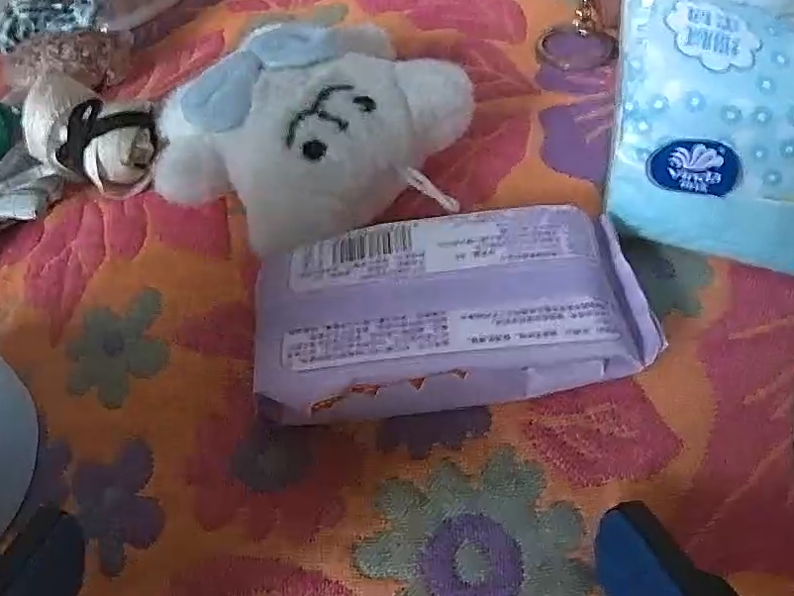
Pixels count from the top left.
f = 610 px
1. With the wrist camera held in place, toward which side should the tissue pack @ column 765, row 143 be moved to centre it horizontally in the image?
left
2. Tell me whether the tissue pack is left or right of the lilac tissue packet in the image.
right
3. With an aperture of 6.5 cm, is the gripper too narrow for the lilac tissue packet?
no
